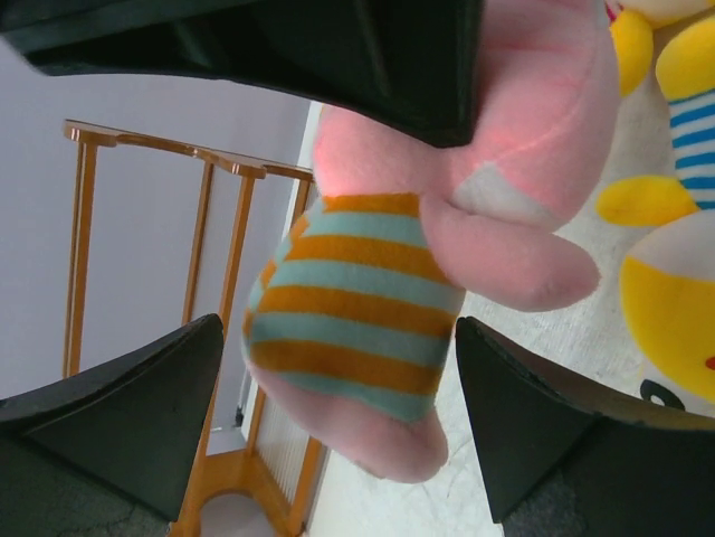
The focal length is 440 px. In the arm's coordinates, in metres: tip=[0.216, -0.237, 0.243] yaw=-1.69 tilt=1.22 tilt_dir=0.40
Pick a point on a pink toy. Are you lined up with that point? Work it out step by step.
Pink toy: at (413, 224)
Where the gripper would land, going straight down: (340, 324)
Gap right in the image ≈ 0.023 m
Gap up in the image ≈ 0.032 m
Image right, in the arm's axes = (cos(yaw), sin(yaw)) = (cos(-1.69), sin(-1.69)) = (-0.119, -0.993)
Image up, in the arm's axes = (-sin(yaw), cos(yaw)) = (0.993, -0.119)
Move = gap right * image right + gap up * image up = 0.023 * (-0.119, -0.993) + 0.032 * (0.993, -0.119) = (0.029, -0.027) m
Target = tip + move = (0.216, -0.237) + (0.029, -0.027) = (0.245, -0.264) m
Distance to move = sqrt(0.029^2 + (-0.027)^2) = 0.040 m
Lined up (within 0.02 m)? 0.040 >= 0.02, so no
